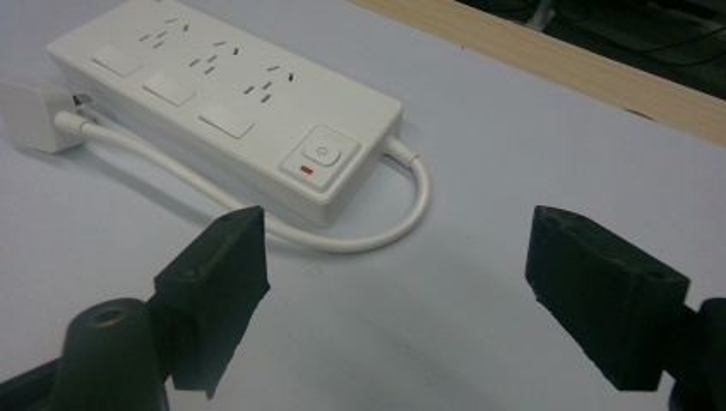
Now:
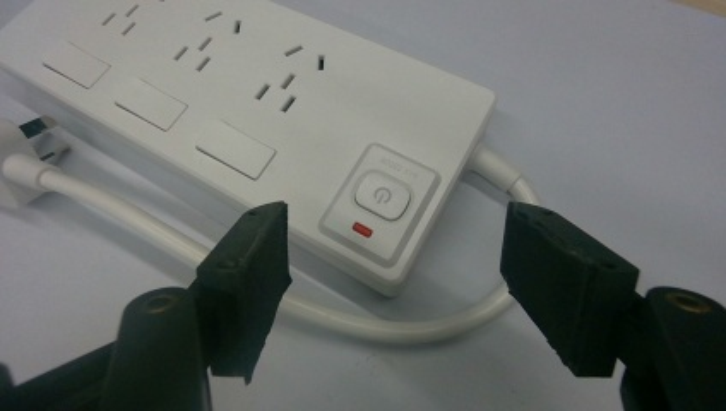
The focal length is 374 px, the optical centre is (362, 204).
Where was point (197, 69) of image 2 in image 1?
[205, 73]
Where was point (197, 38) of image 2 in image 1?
[207, 55]
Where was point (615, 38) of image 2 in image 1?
[490, 88]
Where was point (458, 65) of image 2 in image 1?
[385, 94]
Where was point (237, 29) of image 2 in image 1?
[235, 53]
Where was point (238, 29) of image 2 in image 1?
[236, 53]
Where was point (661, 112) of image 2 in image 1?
[515, 132]
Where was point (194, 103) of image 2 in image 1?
[200, 92]
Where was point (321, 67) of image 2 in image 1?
[290, 79]
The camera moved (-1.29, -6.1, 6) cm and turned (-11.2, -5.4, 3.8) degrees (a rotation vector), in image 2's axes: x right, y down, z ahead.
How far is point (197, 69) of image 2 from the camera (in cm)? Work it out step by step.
Same point in image 1: (205, 73)
Lens distortion: small
With the camera's turn undone = (205, 73) rotated by (11.2, 5.4, -3.8) degrees = (222, 1)
Shift in y = 1 − 69 = -68 px
Pixels from centre = 1 − 204 = -203 px
Depth = (focal length × move down − pixels from centre × move ahead) ÷ shift = (374 × (-6.1) − (-203) × 6) ÷ (-68) = (-2281.4 − (-1218)) ÷ (-68) = -1063.4 ÷ (-68) = 15.6 cm
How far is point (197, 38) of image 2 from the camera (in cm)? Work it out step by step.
Same point in image 1: (207, 55)
Lens distortion: small
With the camera's turn undone = (207, 55) rotated by (11.2, 5.4, -3.8) degrees = (221, -20)
Shift in y = -20 − 38 = -58 px
Pixels from centre = -20 − 204 = -224 px
Depth = (focal length × move down − pixels from centre × move ahead) ÷ shift = (374 × (-6.1) − (-224) × 6) ÷ (-58) = (-2281.4 − (-1344)) ÷ (-58) = -937.4 ÷ (-58) = 16.2 cm
